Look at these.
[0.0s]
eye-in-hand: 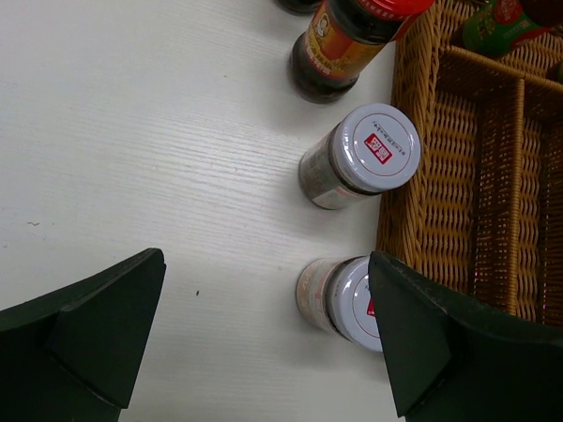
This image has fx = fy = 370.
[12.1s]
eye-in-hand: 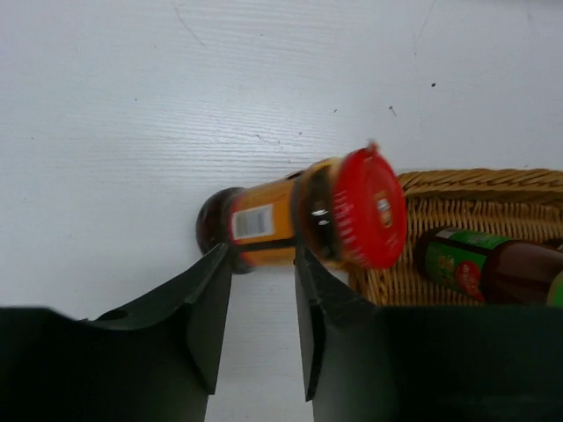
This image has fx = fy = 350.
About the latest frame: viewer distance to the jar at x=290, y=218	6.5 inches
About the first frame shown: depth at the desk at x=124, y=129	11.8 inches
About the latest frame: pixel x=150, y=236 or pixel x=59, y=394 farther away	pixel x=150, y=236
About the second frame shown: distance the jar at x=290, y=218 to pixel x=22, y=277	9.2 inches
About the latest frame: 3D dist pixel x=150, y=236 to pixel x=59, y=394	9.9 inches
